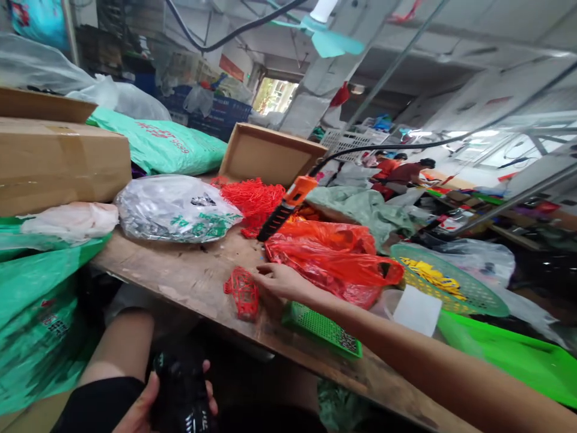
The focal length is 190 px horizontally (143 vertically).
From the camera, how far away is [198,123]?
2.20 m

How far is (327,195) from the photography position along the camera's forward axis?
77.3 centimetres

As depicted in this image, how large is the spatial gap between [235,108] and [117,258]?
269.6cm

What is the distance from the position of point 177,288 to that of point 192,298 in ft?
0.13

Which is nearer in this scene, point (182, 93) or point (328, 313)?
point (328, 313)

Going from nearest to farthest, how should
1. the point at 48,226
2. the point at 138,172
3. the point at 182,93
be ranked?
the point at 48,226, the point at 138,172, the point at 182,93

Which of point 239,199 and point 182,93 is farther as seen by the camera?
point 182,93

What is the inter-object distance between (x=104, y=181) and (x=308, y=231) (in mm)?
571

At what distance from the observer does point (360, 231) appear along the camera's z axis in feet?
1.90

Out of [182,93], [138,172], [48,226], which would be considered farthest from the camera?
[182,93]

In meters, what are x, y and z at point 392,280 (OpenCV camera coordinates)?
(0.199, 0.171, 0.465)

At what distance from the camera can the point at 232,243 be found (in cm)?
52.2

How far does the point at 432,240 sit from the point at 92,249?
1.32 metres

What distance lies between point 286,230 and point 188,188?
0.32m

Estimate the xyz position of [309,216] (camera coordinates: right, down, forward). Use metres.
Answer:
(0.080, 0.000, 0.844)

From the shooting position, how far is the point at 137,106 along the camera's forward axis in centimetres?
73.5

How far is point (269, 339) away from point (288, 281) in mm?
143

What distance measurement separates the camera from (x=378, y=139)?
540.1 centimetres

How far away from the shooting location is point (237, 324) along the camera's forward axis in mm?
329

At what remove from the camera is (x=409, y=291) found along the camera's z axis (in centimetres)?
54.7

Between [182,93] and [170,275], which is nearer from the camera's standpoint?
[170,275]

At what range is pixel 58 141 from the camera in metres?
0.25

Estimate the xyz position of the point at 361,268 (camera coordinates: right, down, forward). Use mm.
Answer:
(172, 172, 548)
